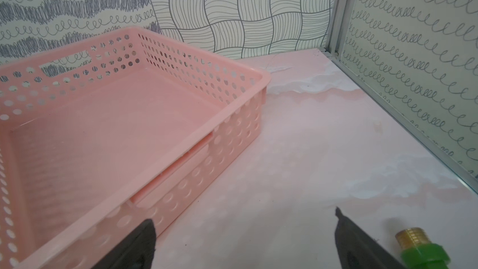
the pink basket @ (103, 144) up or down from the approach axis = down
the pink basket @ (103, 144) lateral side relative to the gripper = left
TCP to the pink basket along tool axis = 15.4 cm
